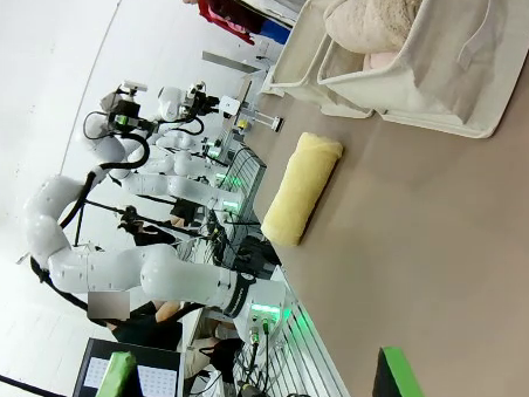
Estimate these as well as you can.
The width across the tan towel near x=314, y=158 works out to 70 mm.
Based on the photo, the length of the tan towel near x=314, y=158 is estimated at 211 mm.
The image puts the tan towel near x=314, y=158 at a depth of 726 mm.
